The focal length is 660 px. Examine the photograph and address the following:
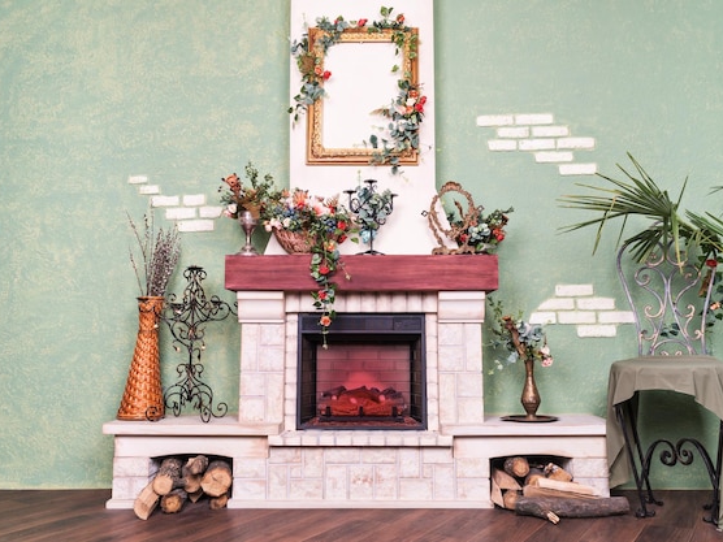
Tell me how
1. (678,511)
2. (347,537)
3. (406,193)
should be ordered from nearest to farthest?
(347,537)
(678,511)
(406,193)

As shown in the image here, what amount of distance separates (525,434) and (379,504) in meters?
0.72

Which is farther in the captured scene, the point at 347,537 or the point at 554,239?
the point at 554,239

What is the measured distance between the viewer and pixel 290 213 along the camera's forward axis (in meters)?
3.12

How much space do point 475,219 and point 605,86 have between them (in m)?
1.20

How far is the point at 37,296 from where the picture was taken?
3.53 m

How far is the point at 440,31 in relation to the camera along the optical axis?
3691 millimetres

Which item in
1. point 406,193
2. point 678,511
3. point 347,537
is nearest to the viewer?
point 347,537

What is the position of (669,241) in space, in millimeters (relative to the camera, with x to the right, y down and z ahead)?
(1588, -154, 3362)

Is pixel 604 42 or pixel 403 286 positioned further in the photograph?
pixel 604 42

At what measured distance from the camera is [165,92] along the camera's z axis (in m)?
3.67

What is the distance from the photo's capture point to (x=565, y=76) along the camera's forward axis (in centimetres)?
363

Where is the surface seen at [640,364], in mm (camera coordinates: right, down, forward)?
(1178, 395, 2752)

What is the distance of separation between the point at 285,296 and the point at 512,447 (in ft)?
4.09

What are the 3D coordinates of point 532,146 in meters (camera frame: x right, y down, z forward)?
(0.94, -0.68, 3.58)

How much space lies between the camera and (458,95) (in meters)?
3.64

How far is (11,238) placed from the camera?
3.58 m

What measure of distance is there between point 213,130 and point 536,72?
1.82m

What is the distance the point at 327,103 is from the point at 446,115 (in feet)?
2.20

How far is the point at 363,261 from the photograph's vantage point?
3049 millimetres

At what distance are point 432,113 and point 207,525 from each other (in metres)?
2.24

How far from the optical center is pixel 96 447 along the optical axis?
342cm

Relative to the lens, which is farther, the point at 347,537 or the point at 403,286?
the point at 403,286
